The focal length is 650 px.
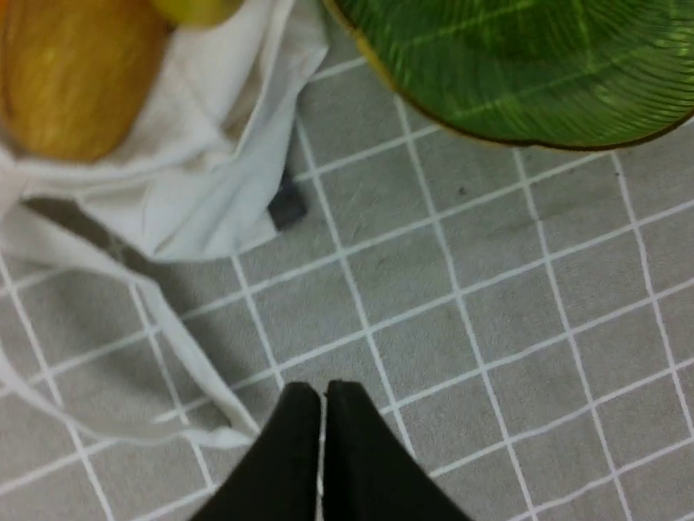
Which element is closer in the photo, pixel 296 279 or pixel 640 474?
pixel 296 279

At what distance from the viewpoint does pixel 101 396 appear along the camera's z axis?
0.285 meters

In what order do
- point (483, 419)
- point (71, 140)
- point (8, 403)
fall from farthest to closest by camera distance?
1. point (483, 419)
2. point (8, 403)
3. point (71, 140)

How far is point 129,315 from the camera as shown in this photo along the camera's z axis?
0.284m

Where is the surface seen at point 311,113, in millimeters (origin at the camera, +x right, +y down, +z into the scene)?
(-16, -66, 293)

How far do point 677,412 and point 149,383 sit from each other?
0.261 meters

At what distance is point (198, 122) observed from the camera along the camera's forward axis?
215 millimetres

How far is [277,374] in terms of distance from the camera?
0.987 feet

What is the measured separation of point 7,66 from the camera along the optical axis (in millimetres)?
194

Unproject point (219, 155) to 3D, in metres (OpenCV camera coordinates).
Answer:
(-0.044, -0.036, 0.223)

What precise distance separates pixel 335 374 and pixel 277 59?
0.479 feet

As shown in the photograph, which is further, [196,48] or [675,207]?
[675,207]

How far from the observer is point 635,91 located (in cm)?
30.5

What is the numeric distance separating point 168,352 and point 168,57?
0.134m

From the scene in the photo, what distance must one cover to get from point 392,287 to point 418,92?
0.089 metres

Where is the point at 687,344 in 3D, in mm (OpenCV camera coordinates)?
(170, 42, 338)

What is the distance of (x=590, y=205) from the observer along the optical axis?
32.4cm

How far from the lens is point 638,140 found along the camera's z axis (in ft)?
0.948

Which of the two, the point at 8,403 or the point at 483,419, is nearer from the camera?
the point at 8,403

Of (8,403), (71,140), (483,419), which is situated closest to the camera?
(71,140)

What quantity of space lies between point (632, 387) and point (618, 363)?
0.58 inches

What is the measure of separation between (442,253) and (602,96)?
0.329 feet

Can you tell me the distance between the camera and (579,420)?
1.082ft
